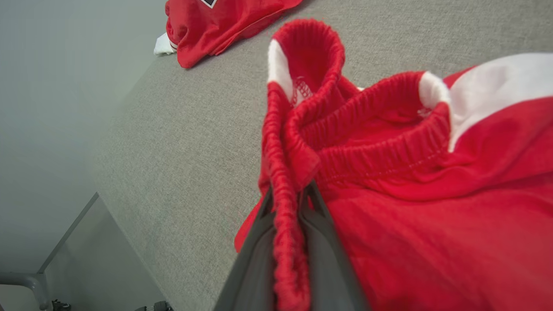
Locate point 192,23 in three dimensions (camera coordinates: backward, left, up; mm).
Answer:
(-293, 102, 160)

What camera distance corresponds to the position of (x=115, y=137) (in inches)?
14.07

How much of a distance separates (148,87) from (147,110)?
0.06 metres

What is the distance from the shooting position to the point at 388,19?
0.21 meters

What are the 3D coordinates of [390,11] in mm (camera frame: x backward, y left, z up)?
(-211, -102, 129)

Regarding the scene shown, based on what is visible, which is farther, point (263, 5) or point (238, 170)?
point (263, 5)

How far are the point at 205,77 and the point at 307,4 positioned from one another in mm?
147

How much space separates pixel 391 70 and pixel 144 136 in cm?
29.2

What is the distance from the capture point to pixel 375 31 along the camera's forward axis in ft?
0.67

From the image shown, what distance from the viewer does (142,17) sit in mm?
710

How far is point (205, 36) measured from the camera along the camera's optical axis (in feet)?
0.99

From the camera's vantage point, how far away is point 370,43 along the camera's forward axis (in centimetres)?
20.2

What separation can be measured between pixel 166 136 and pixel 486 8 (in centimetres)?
32.1

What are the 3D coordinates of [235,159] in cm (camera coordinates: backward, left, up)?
(-21.3, 3.6, -0.3)

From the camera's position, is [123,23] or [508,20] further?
[123,23]

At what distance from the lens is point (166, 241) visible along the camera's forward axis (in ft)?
0.73

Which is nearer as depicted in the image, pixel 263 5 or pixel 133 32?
pixel 263 5

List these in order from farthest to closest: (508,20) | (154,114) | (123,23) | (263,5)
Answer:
1. (123,23)
2. (154,114)
3. (263,5)
4. (508,20)

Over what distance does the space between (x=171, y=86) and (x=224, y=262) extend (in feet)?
0.84

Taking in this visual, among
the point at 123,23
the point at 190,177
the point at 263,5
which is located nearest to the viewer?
the point at 190,177

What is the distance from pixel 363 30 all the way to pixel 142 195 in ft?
0.92

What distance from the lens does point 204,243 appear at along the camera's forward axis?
0.20m

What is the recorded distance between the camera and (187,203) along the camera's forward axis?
223 millimetres
